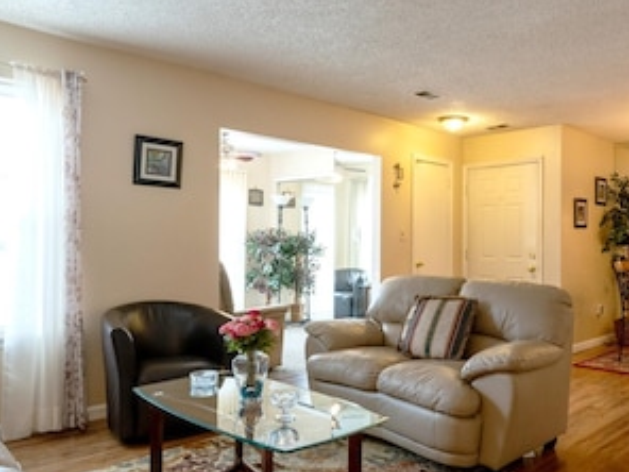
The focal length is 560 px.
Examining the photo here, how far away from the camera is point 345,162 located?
8442 mm

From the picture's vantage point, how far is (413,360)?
11.0ft

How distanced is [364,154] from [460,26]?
2389mm

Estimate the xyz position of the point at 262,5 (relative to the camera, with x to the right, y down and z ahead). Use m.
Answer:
(-0.26, -1.30, 3.34)

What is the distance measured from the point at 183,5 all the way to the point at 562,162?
13.6 feet

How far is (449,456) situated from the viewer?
273 cm

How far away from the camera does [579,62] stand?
3.89 m

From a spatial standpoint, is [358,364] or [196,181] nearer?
[358,364]

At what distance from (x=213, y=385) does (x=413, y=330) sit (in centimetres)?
133

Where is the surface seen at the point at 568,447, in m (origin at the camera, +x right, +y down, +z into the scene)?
(1.54, 1.28, 3.11)

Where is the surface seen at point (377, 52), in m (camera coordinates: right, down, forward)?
(0.48, -1.28, 3.98)

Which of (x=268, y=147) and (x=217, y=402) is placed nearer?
(x=217, y=402)

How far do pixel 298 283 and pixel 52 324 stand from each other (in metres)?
4.82

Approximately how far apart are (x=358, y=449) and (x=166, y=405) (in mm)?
916

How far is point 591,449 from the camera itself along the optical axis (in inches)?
120

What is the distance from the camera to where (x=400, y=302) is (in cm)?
391

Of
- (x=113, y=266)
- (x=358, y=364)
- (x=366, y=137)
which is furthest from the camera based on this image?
(x=366, y=137)

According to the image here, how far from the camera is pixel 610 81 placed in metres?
4.27

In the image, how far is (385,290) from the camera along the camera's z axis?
159 inches

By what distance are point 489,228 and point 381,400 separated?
3.80 metres

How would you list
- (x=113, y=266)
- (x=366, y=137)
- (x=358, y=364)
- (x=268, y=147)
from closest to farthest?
(x=358, y=364)
(x=113, y=266)
(x=366, y=137)
(x=268, y=147)

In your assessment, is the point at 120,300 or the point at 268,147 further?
the point at 268,147

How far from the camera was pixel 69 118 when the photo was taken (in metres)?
4.02
